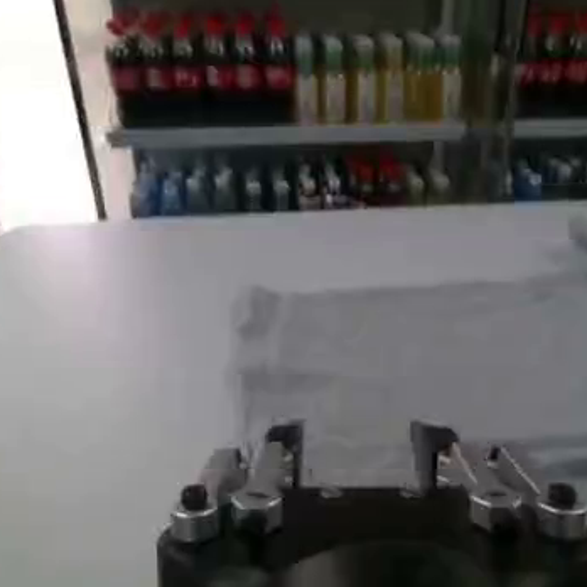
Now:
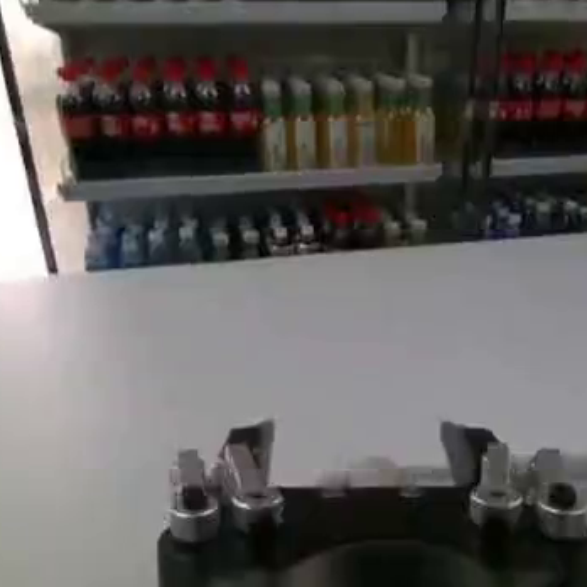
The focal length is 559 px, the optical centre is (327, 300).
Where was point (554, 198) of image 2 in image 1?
[578, 159]
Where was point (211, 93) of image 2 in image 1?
[248, 49]
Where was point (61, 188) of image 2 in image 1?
[109, 135]
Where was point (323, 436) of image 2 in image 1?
[297, 355]
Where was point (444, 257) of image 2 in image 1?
[431, 219]
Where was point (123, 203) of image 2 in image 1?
[166, 151]
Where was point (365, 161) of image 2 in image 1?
[393, 117]
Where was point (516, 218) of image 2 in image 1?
[538, 179]
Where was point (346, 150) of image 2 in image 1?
[375, 107]
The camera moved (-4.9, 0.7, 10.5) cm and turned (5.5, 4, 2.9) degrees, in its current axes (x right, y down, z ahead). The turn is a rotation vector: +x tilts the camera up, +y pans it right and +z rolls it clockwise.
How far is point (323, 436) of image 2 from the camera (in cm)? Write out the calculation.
In image 1: (297, 355)
Lens distortion: small
With the camera's turn undone = (297, 355) rotated by (-5.5, -4, -2.9) degrees = (261, 413)
Parallax in x = 261 - 323 = -62 px
Pixels from centre = 261 - 327 = -66 px
Depth = (focal length * move right - pixels from centre * move ahead) / parallax = (559 * (-4.9) - (-66) * 10.5) / (-62) = (-2739.1 - (-693)) / (-62) = -2046.1 / (-62) = 33.0 cm
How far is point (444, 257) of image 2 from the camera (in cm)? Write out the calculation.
In image 1: (431, 219)
Lens distortion: small
With the camera's turn undone = (431, 219) rotated by (-5.5, -4, -2.9) degrees = (387, 270)
Parallax in x = 387 - 444 = -57 px
Pixels from centre = 387 - 327 = 60 px
Depth = (focal length * move right - pixels from centre * move ahead) / parallax = (559 * (-4.9) - 60 * 10.5) / (-57) = (-2739.1 - 630) / (-57) = -3369.1 / (-57) = 59.1 cm
